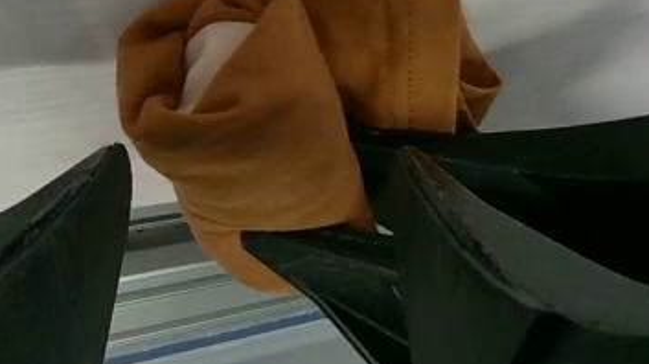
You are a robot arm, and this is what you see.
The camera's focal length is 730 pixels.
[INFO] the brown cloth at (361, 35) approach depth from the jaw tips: 3 centimeters
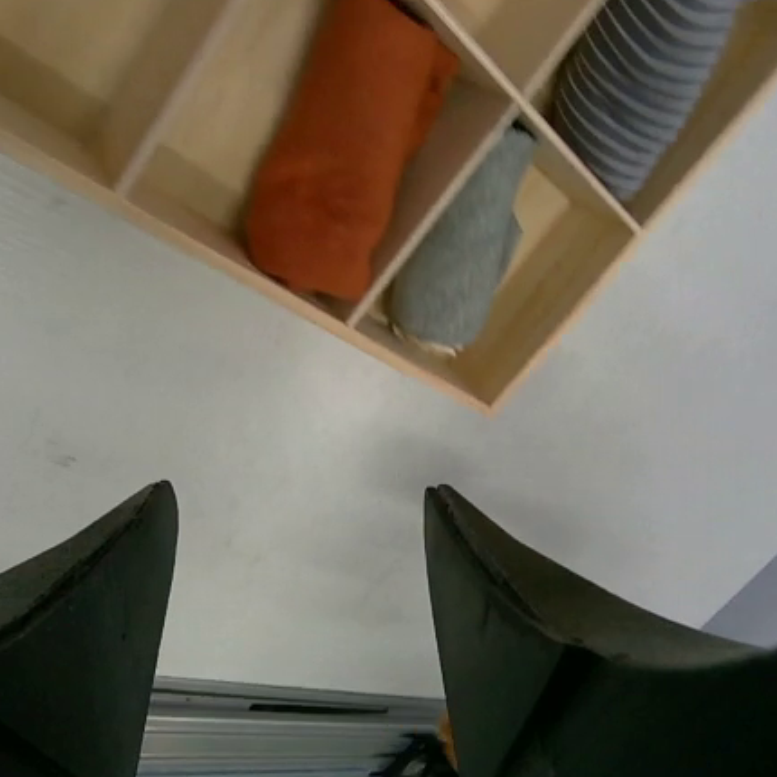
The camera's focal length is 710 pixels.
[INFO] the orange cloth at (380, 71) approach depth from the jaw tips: 17 centimeters
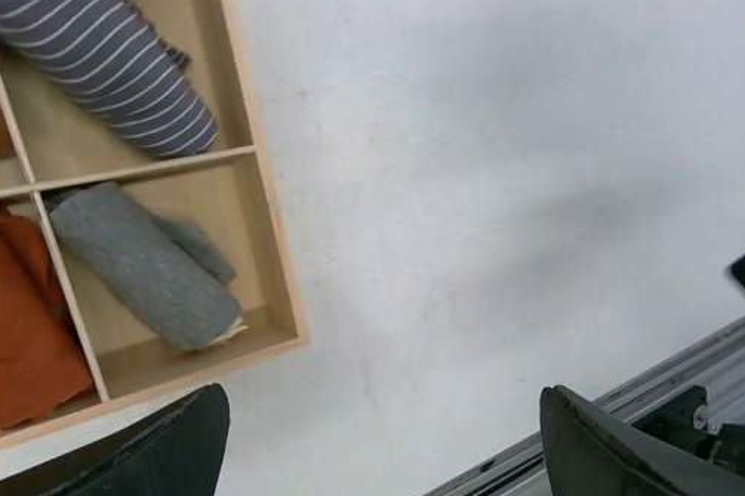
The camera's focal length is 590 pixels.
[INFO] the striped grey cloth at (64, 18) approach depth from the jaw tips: 17 centimeters
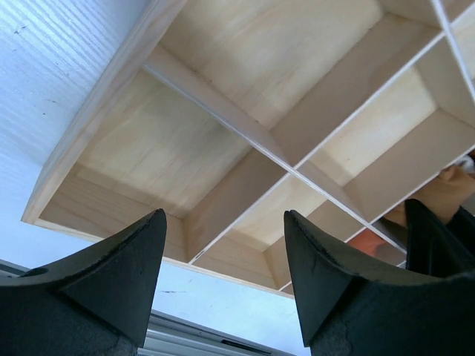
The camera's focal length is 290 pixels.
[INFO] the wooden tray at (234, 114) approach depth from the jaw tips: 6 centimeters
